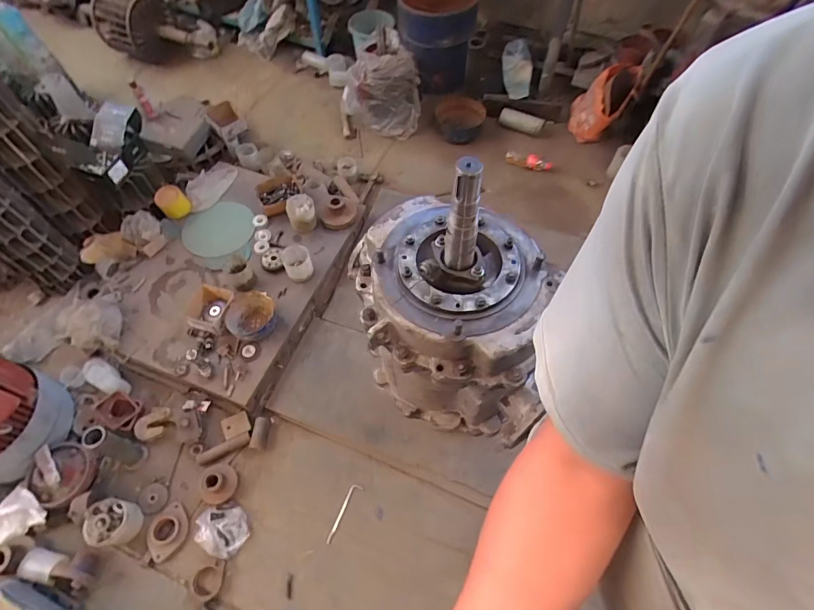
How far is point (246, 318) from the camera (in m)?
1.497
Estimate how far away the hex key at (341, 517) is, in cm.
134.8
